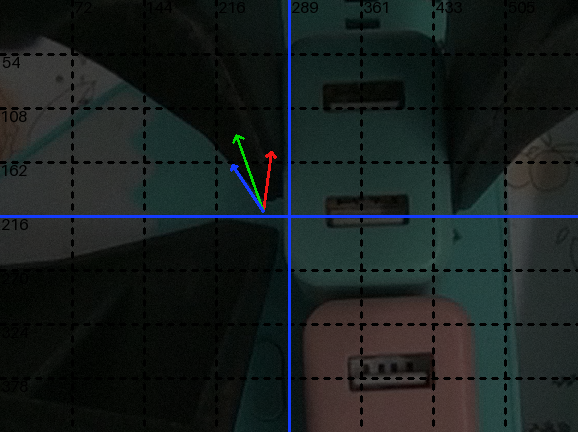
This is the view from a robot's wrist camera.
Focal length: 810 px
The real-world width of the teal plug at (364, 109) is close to 24 mm.
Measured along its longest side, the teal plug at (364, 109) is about 41 mm.
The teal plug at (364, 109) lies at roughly 123 mm from the camera.
